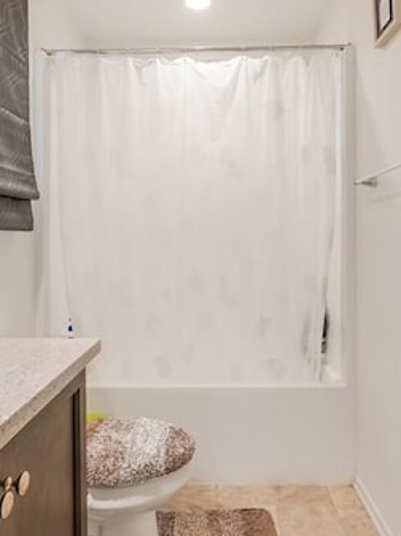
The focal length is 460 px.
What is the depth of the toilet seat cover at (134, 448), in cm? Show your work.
Endpoints: (86, 452), (195, 452)
Real span ≈ 35.4 cm
Span in the image = 195 − 86 = 109 px
Depth = focal length × real span ÷ span in the image = 460 × 35.4 ÷ 109 = 149.4 cm
